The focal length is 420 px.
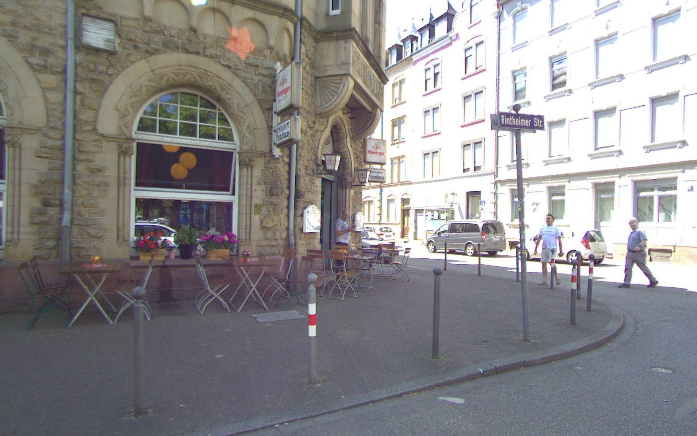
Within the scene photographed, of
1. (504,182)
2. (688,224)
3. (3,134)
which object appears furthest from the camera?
(504,182)

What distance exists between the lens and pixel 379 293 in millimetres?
8237

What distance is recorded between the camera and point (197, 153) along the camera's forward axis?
12274 mm

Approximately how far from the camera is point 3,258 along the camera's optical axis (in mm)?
5978

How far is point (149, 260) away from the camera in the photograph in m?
6.12

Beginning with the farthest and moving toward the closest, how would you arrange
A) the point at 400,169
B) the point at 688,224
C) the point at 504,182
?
1. the point at 400,169
2. the point at 504,182
3. the point at 688,224

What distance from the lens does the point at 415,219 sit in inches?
1364

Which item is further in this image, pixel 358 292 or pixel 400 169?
pixel 400 169

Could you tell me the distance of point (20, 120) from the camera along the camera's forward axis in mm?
6060

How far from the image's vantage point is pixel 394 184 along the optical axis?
3688cm

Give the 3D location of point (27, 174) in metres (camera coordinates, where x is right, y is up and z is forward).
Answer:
(-4.75, 0.61, 6.12)

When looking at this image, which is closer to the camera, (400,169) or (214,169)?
(214,169)

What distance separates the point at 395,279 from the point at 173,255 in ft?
18.1

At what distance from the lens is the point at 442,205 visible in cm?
3170

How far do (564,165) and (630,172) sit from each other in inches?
134

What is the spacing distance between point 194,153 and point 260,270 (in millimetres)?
6334

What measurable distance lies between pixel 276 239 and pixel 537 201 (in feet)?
67.7

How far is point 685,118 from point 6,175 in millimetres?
23383

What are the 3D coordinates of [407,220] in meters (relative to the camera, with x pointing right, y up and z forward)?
(4.99, -0.25, 35.16)

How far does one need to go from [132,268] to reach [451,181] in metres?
26.4

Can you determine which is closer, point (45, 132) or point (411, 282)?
point (45, 132)

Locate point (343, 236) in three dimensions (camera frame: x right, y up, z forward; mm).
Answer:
(-126, -421, 9859)

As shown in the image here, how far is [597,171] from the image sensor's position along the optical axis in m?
21.4
